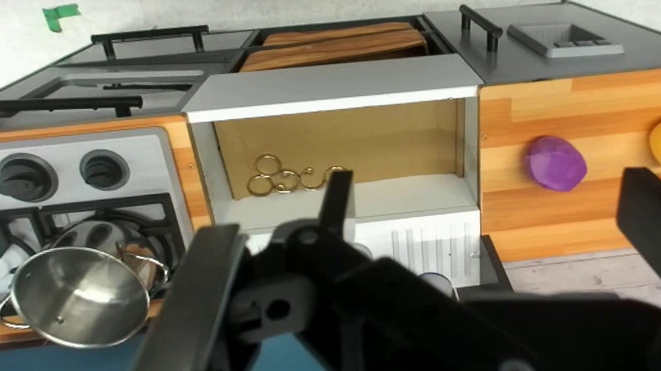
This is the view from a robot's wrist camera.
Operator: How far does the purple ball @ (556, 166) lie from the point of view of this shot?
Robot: I'd say 55.2 centimeters.
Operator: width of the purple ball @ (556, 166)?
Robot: 6.8 centimeters or so.
